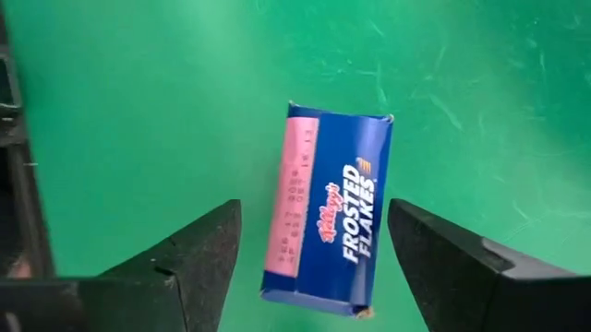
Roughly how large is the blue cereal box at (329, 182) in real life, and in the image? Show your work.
Real size: about 6.8 cm
Edges: (315, 309), (338, 114)
Size in the image = sqrt((338 - 315)^2 + (309 - 114)^2) = 196 px
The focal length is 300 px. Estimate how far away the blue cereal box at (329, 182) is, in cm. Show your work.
Distance from the camera = focal length * real size / size in the image = 300 * 6.8 / 196 = 10.4 cm
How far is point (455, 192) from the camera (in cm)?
23.1
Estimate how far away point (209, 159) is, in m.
0.23
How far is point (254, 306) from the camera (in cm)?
21.8
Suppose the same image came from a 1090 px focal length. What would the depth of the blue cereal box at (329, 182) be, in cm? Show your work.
Distance from the camera = focal length * real size / size in the image = 1090 * 6.8 / 196 = 37.8 cm
